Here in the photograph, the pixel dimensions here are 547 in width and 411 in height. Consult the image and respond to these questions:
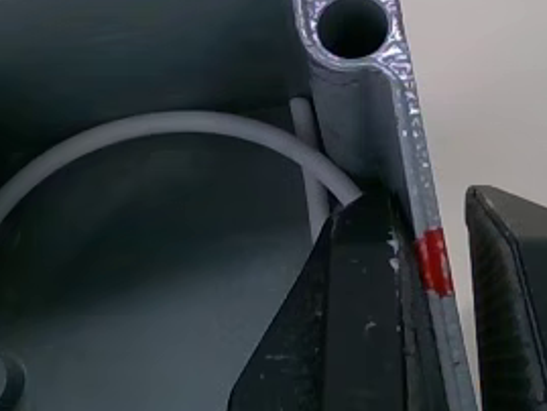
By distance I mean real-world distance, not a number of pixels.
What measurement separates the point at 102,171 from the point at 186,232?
1.6cm

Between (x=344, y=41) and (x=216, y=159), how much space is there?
3.5 centimetres

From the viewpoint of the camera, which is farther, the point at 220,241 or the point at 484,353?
the point at 220,241

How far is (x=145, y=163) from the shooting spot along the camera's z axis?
0.12 metres

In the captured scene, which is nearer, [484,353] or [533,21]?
[484,353]

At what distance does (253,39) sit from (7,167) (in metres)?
0.05

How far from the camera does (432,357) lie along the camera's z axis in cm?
7.5

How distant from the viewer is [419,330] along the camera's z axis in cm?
7.6

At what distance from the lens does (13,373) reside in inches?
4.57

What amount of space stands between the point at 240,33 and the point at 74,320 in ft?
0.16

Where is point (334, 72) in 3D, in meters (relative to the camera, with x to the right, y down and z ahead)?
(0.006, -0.014, 0.084)

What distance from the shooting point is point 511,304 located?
74 mm

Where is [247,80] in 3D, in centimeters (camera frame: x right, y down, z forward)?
(-0.4, -1.7, 11.1)

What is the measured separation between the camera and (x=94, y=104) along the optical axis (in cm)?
11.2

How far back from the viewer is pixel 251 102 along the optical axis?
11.8 cm

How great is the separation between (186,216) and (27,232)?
2.4 cm

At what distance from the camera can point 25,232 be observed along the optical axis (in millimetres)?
122

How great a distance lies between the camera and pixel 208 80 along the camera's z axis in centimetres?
11.0

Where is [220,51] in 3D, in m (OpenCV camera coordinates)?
(-0.007, -0.020, 0.103)
